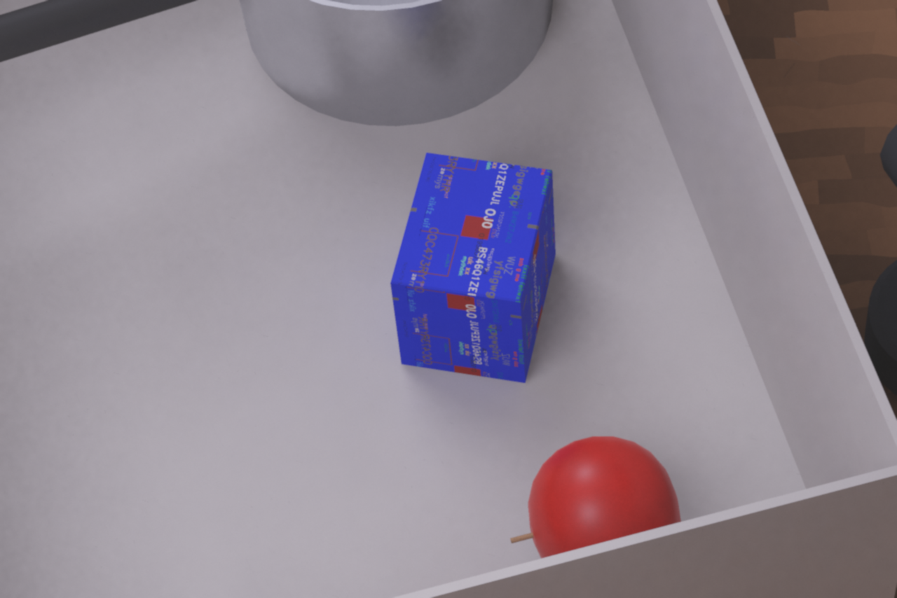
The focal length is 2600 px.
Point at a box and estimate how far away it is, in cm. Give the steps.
Pixel: (474, 267)
Edges: (457, 372), (489, 161)
Span in pixels = sqrt((489 - 457)**2 + (372 - 161)**2) = 213 px
True span ~ 10.3 cm
Distance = focal length * true span / span in pixels = 2600 * 10.3 / 213 = 125.7 cm
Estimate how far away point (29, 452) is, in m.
1.244
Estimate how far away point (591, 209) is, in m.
1.305
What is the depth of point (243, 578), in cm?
119.9
